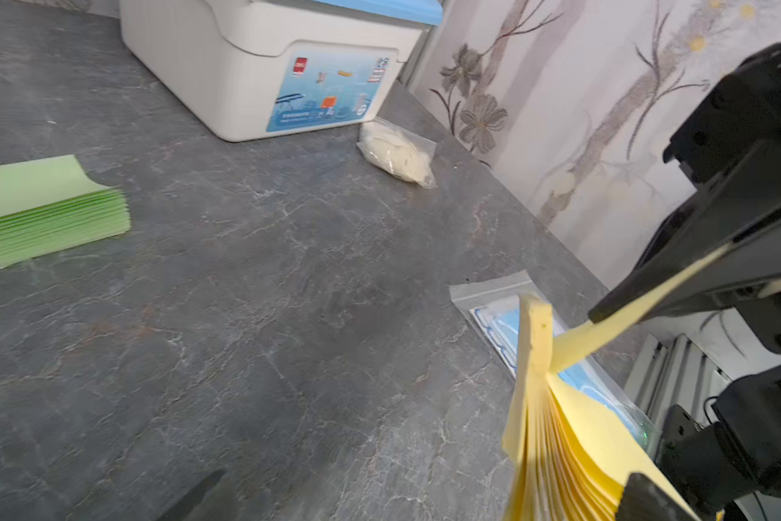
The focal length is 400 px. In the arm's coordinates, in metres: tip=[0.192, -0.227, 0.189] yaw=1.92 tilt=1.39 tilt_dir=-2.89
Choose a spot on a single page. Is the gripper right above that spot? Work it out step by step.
Single page: at (621, 316)
Spot straight below the gripper: below the picture
Error right in the picture ~ 0.068 m
Error up in the picture ~ 0.063 m
Picture right, in the arm's axes = (cos(yaw), sin(yaw)) = (cos(1.92), sin(1.92)) = (-0.342, 0.940)
Picture up, in the arm's axes = (-sin(yaw), cos(yaw)) = (-0.940, -0.342)
Move = error right * picture right + error up * picture up = 0.068 * (-0.342, 0.940) + 0.063 * (-0.940, -0.342) = (-0.082, 0.042) m
Target = tip + move = (0.192, -0.227) + (-0.082, 0.042) = (0.110, -0.185) m
Distance to move = sqrt((-0.082)**2 + 0.042**2) = 0.092 m
Lined up (within 0.02 m)? 0.092 >= 0.02, so no
